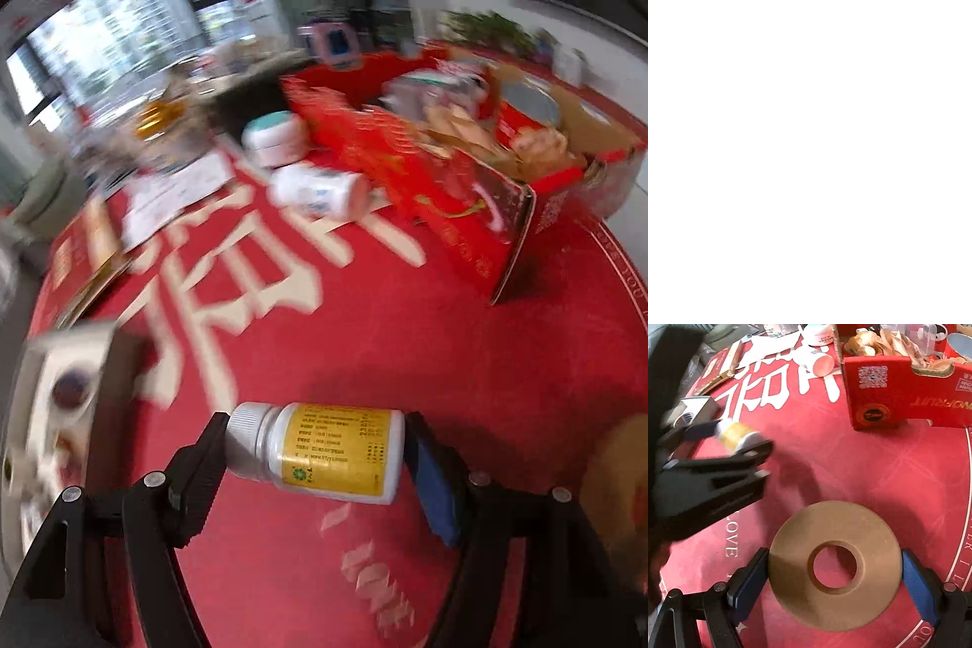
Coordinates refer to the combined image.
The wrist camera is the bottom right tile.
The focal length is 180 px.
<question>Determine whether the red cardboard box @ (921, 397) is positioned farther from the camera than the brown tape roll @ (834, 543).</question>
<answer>Yes</answer>
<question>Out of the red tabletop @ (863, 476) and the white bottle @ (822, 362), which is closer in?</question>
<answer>The red tabletop</answer>
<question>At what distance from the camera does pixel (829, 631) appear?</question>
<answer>0.080 m</answer>
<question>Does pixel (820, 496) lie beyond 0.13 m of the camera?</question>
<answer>Yes</answer>
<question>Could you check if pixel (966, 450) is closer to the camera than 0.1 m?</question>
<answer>No</answer>
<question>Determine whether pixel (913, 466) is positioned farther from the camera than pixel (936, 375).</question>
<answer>Yes</answer>
